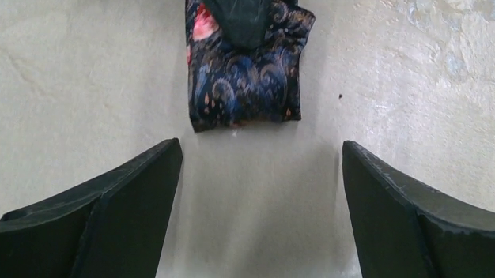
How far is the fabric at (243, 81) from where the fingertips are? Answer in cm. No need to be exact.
3 cm
